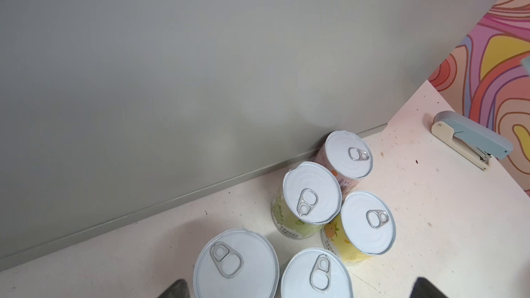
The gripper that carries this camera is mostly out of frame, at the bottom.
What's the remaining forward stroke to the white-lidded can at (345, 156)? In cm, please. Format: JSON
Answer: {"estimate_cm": 22.9}
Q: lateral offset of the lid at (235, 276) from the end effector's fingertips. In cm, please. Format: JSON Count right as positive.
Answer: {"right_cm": -5.5}
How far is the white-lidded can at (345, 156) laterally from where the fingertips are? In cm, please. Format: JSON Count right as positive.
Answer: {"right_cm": 6.6}
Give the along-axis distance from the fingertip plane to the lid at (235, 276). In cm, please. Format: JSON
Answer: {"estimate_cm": 8.3}
